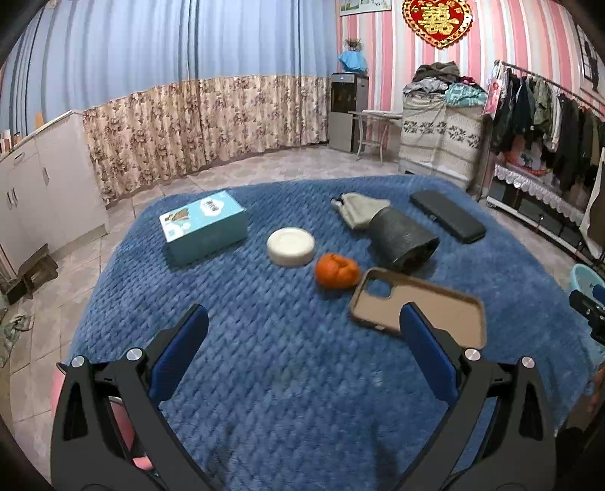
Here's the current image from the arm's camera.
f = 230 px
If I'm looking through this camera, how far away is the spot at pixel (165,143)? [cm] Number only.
176.2
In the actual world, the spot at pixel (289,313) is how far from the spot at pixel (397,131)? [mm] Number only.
2557
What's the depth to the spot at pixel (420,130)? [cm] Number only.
176.5
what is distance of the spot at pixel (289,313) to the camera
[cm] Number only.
21.9
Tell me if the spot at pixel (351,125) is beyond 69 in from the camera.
Yes.
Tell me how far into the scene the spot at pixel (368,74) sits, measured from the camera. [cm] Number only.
227.9
